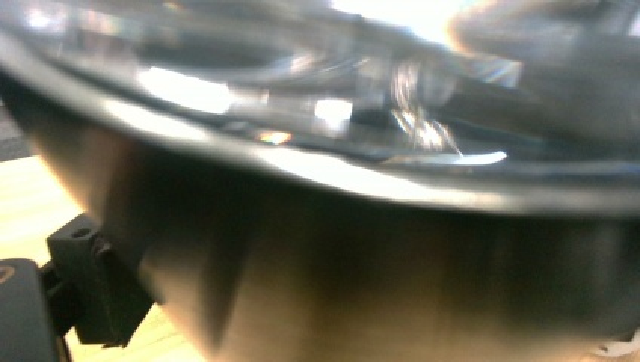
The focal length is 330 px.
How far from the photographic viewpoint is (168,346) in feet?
0.778

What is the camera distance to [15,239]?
11.42 inches

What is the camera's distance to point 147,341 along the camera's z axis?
0.239 m

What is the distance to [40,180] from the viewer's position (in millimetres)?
347

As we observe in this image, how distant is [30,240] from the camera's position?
0.954 feet

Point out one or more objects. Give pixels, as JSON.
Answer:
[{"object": "cup", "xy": [361, 249]}]
